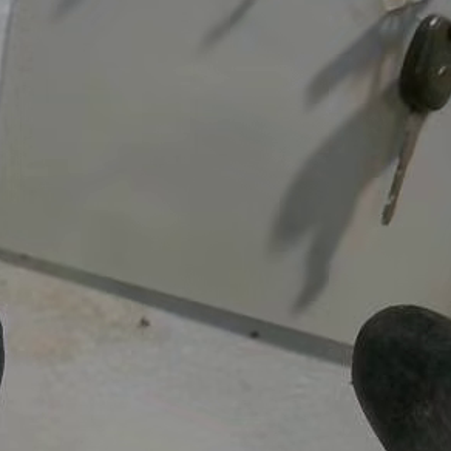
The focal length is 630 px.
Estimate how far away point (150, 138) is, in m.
0.276
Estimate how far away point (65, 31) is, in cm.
27.0
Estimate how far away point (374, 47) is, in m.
0.249
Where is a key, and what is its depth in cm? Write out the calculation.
Position in the image: (428, 76)
Edge pixels: (381, 215), (447, 19)
Size in the image = sqrt((447 - 381)^2 + (215 - 19)^2) = 207 px
Real size: about 7.8 cm
Distance from the camera = focal length * real size / size in the image = 630 * 7.8 / 207 = 23.7 cm
